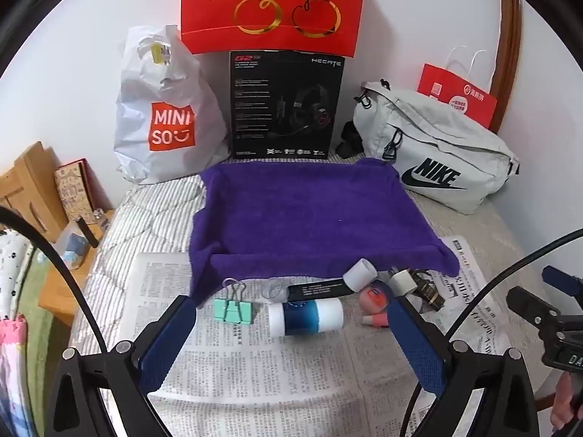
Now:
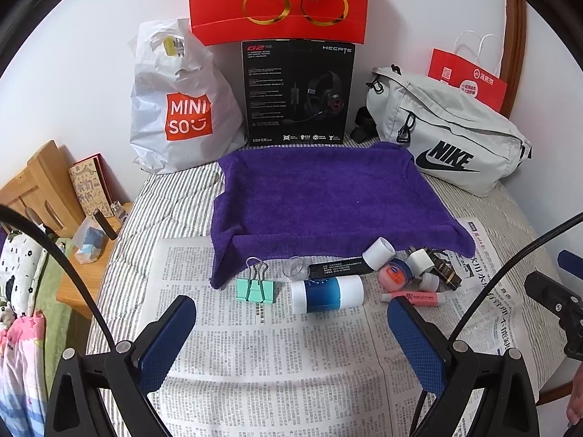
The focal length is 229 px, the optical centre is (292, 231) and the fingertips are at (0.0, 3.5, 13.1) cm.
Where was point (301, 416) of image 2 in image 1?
out of view
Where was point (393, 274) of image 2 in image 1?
[375, 296]
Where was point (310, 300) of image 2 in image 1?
[288, 322]
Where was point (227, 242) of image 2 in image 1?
[204, 262]
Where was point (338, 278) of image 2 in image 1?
[317, 301]
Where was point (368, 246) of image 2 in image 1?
[349, 268]
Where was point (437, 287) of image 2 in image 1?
[419, 308]
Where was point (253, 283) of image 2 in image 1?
[230, 303]
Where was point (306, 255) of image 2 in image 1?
[286, 276]
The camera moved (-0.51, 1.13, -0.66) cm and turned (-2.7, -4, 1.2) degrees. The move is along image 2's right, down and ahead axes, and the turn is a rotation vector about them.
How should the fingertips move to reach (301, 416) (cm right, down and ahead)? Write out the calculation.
In image 1: out of view, so can't triangulate
Depth ≈ 16.1 cm
Right of the camera ≈ 0.8 cm
Down from the camera ≈ 17.1 cm
From the fingertips = (right, down, depth) - fingertips = (0.8, 17.1, 16.1) - (0.0, 3.5, 13.1) = (0.8, 13.6, 3.0) cm
If I closed now, would that point be between the fingertips? no
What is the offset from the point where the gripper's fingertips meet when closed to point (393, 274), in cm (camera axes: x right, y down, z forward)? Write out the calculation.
In image 1: (375, 296)
Lens distortion: too large to triangulate
Depth ≈ 25.1 cm
Right of the camera ≈ 12.0 cm
Down from the camera ≈ 5.0 cm
From the fingertips = (right, down, depth) - fingertips = (12.0, 5.0, 25.1) - (0.0, 3.5, 13.1) = (12.0, 1.5, 12.0) cm
If I closed now, would that point be between the fingertips? no
